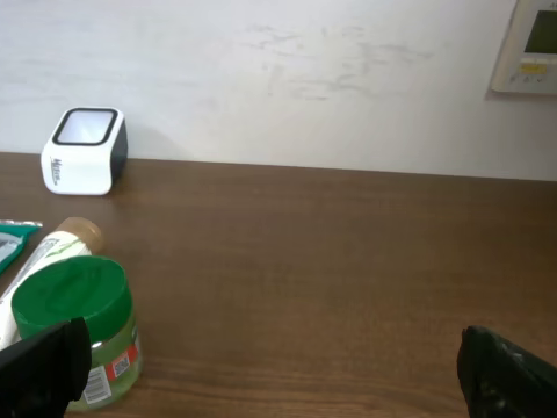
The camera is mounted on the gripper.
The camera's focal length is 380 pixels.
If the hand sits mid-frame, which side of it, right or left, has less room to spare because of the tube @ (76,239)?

Left

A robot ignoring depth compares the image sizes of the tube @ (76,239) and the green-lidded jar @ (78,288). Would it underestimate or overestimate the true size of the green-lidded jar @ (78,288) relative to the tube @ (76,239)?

Overestimate

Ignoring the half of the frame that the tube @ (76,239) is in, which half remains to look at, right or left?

Right

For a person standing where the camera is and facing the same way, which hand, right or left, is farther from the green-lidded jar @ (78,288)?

Right

